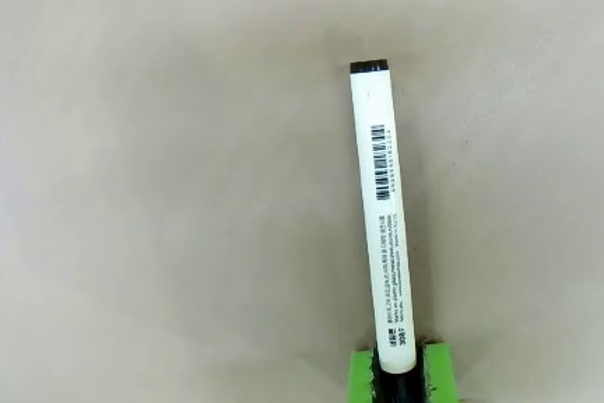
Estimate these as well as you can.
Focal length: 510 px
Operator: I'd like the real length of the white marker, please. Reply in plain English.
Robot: At full length, the white marker measures close to 0.082 m.
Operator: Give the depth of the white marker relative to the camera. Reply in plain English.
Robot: Looking through the camera, the white marker is about 0.122 m away.
